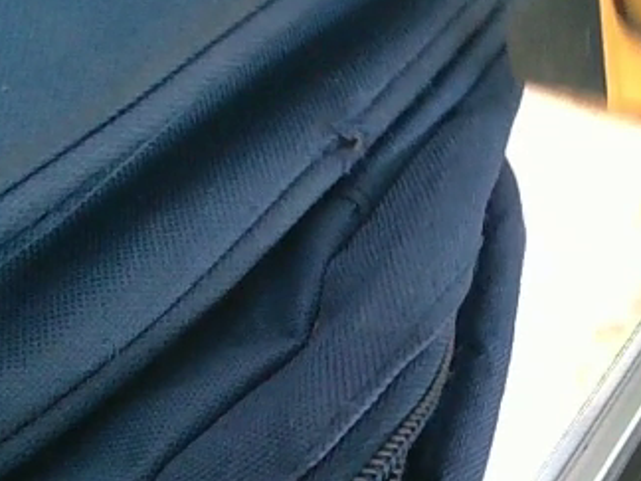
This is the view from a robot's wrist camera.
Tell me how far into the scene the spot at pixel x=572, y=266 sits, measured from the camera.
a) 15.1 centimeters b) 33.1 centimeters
b
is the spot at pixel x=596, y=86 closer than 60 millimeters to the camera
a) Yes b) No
b
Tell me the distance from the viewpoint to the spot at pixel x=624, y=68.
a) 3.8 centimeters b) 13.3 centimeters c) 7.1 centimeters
b
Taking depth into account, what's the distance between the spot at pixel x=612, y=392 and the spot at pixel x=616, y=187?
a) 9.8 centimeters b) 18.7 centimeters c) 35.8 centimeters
a
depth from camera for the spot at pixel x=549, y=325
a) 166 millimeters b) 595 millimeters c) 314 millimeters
c
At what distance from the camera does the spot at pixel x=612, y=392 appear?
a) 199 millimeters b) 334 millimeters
b
